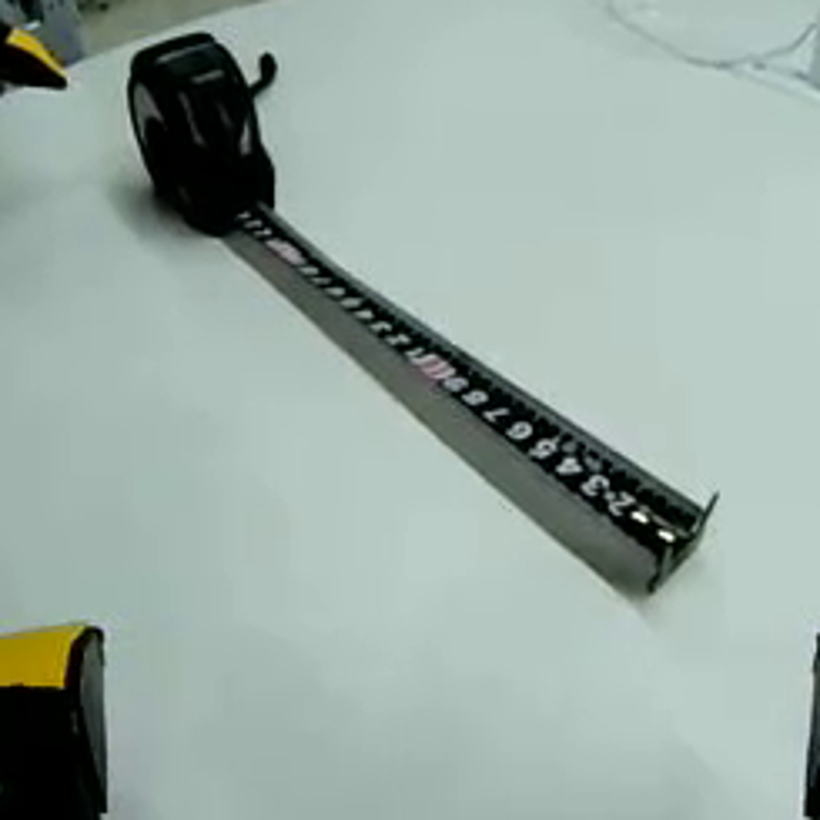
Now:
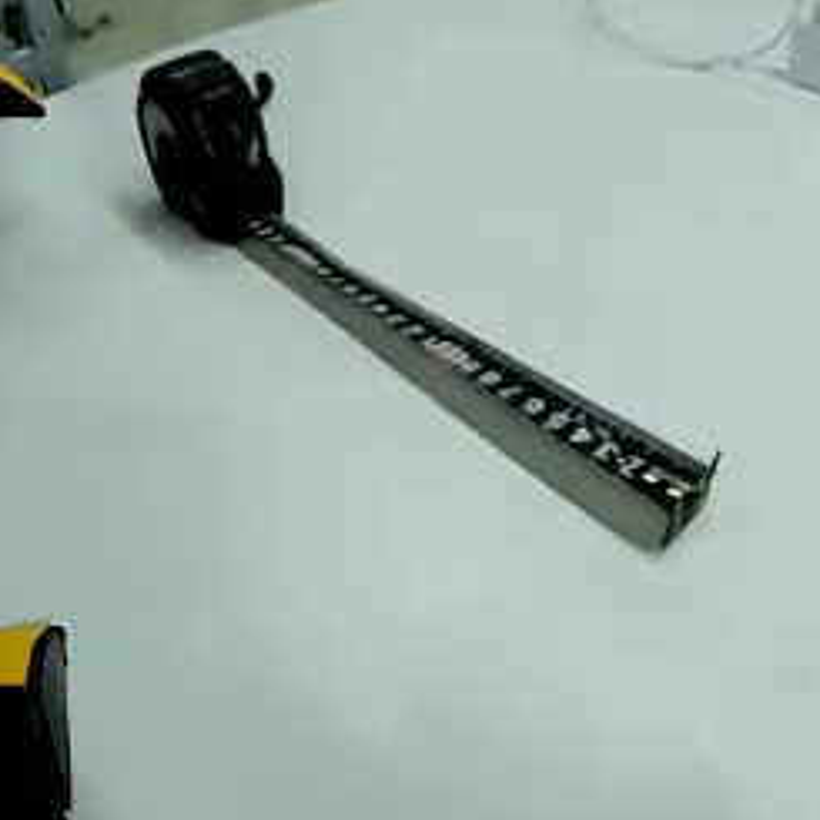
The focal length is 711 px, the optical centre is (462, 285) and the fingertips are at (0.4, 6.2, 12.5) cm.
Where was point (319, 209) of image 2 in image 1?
[310, 203]
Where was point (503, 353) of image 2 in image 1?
[492, 370]
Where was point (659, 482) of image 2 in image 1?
[649, 523]
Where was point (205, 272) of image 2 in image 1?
[191, 264]
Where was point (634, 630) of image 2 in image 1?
[618, 669]
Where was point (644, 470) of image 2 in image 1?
[633, 508]
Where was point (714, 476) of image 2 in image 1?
[709, 520]
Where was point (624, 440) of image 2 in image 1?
[615, 474]
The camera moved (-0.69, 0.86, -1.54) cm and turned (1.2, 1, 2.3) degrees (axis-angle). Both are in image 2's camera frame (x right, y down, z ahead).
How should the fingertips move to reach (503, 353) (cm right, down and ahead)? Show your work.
In image 1: (492, 370)
Lens distortion: small
With the camera's turn undone = (492, 370) rotated by (-1.2, -1, -2.3) degrees = (483, 384)
Parallax in y = 384 - 353 = 31 px
Pixels from centre = 384 - 285 = 99 px
Depth = (focal length * move down - pixels from centre * move ahead) / parallax = (711 * 0.86 - 99 * (-1.54)) / 31 = (611.46 - (-152.46)) / 31 = 763.92 / 31 = 24.6 cm
Right of the camera = (x - centre x) * depth / focal length = (503 - 462) * 24.6 / 711 = 1.4 cm
Down from the camera = (y - centre y) * depth / focal length = (353 - 285) * 24.6 / 711 = 2.4 cm
Offset = (right, down, depth) - fingertips = (1.4, 2.4, 24.6) - (0.4, 6.2, 12.5) = (1.0, -3.8, 12.1) cm
Between the fingers? no
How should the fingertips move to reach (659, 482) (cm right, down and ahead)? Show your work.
In image 1: (649, 523)
Lens distortion: too large to triangulate
Estimated depth ≈ 19.4 cm
Right of the camera ≈ 5.7 cm
Down from the camera ≈ 5.7 cm
Offset = (right, down, depth) - fingertips = (5.7, 5.7, 19.4) - (0.4, 6.2, 12.5) = (5.3, -0.5, 6.9) cm
Between the fingers? no
